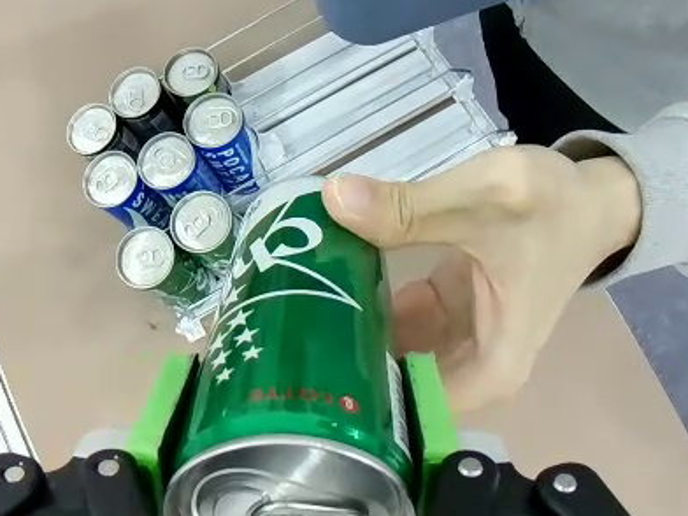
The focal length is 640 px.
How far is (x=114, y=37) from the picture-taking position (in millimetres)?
703

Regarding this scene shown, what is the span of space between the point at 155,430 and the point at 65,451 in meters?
0.577

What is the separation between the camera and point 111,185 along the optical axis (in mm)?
507

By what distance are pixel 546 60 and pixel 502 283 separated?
484mm

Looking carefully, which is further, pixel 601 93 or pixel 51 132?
pixel 51 132

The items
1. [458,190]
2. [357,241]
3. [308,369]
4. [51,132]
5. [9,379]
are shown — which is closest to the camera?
[308,369]

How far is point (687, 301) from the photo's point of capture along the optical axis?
1.472m

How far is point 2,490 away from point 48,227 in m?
0.635

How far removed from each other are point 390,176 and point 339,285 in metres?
0.498

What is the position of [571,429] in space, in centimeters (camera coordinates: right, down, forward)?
(22.1, 16.7, 57.2)

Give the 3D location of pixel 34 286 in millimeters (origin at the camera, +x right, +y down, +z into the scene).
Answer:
(-343, 37, 644)

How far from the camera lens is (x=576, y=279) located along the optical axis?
9.40 inches

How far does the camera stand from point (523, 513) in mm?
99

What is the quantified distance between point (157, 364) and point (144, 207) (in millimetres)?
173

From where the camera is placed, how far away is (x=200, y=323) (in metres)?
0.612

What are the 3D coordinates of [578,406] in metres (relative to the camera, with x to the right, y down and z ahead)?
(0.229, 0.146, 0.576)

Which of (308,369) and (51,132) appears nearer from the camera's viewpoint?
(308,369)

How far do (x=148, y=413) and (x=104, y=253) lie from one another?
1.869ft

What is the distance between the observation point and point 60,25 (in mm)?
715

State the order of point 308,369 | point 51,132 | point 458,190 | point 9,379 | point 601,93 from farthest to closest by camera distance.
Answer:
point 51,132
point 9,379
point 601,93
point 458,190
point 308,369

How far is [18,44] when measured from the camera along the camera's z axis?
71.6 centimetres

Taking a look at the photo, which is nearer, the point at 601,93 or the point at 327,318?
the point at 327,318

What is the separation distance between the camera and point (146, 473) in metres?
0.105
